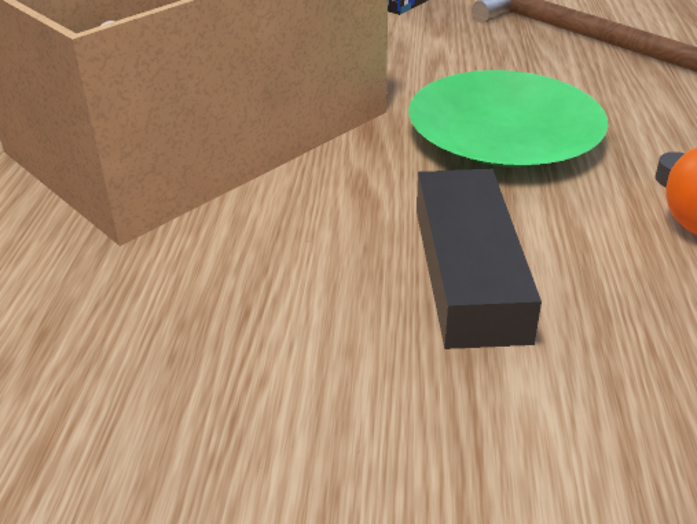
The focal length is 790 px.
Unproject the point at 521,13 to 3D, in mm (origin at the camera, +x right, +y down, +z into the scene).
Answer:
(212, -305, 947)

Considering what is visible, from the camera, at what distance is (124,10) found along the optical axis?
732mm

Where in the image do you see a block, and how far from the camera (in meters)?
[474,262], 0.529 meters

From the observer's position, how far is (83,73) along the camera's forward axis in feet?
1.70

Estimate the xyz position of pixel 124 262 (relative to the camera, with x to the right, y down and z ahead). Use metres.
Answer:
(-0.168, 0.000, 0.594)

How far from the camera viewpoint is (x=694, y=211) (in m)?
0.58

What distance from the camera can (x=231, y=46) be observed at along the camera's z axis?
59.6 centimetres

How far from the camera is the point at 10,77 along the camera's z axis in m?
0.62

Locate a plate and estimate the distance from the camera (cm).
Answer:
[507, 117], 75.1 cm

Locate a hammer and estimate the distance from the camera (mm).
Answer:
(611, 32), 871 mm

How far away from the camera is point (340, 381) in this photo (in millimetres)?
499

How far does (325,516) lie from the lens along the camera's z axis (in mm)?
427

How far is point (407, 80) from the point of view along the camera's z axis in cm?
82.5
